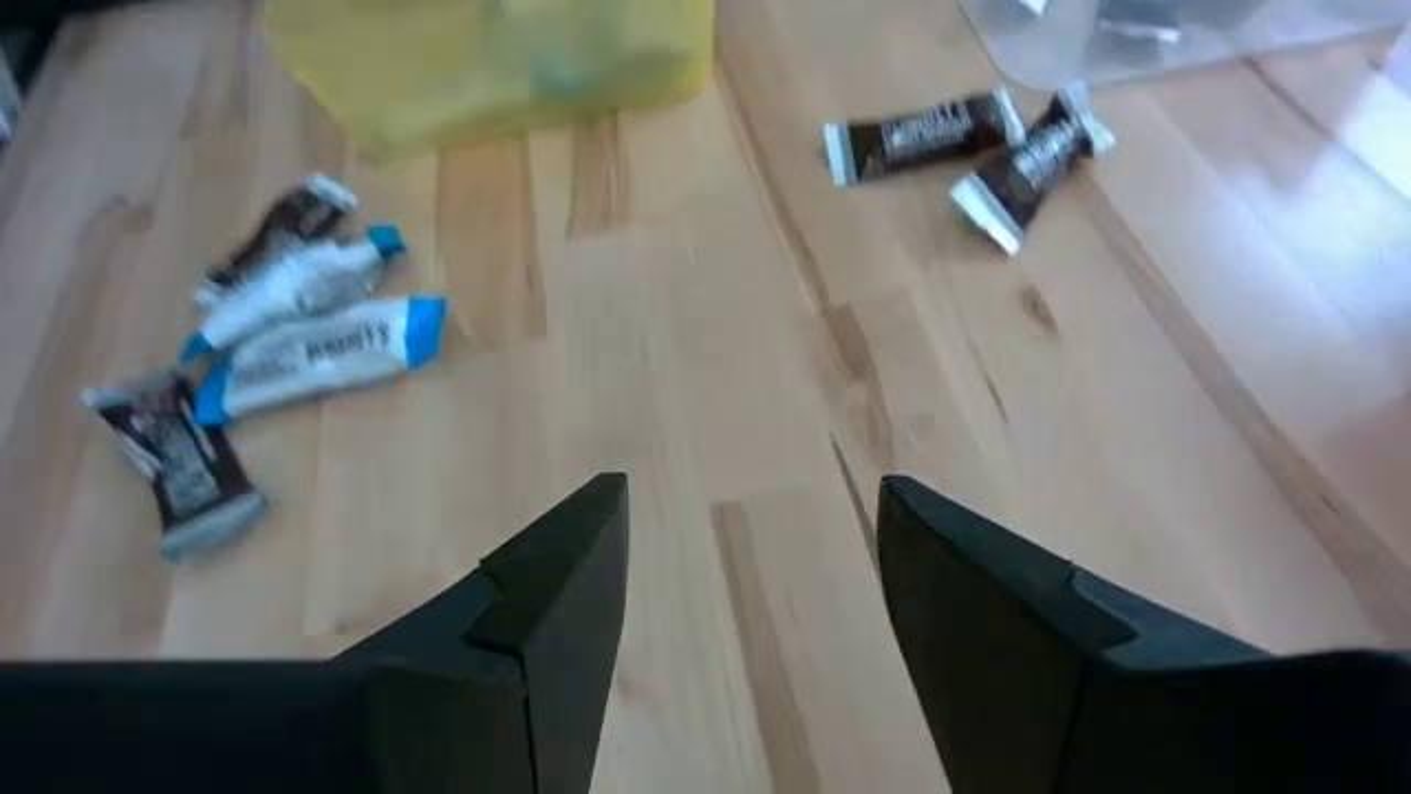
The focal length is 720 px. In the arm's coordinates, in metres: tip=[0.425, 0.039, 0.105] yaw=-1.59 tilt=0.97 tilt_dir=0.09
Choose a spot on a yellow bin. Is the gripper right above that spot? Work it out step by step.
Yellow bin: at (433, 73)
Where the gripper would land: (797, 678)
Gap right in the picture: about -0.134 m
Gap up in the picture: about 0.232 m
Picture right, in the arm's axes = (cos(yaw), sin(yaw)) = (cos(-1.59), sin(-1.59)) = (-0.019, -1.000)
Picture up, in the arm's axes = (-sin(yaw), cos(yaw)) = (1.000, -0.019)
Move = gap right * picture right + gap up * picture up = -0.134 * (-0.019, -1.000) + 0.232 * (1.000, -0.019) = (0.235, 0.130) m
Target = tip + move = (0.425, 0.039) + (0.235, 0.130) = (0.660, 0.169) m
Distance to move = sqrt(0.235^2 + 0.130^2) = 0.269 m
Lined up (within 0.02 m)? 0.269 >= 0.02, so no
